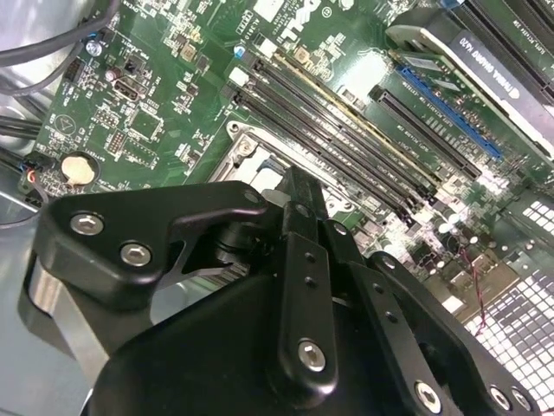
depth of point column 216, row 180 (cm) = 22.5
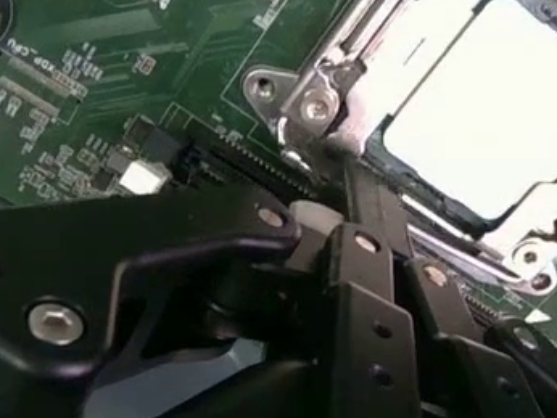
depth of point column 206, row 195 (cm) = 11.0
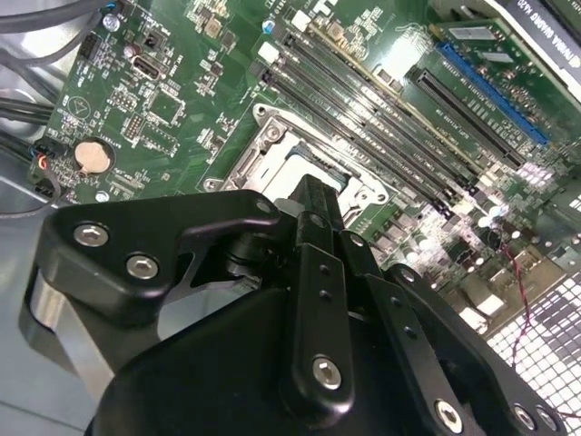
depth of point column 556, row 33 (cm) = 13.2
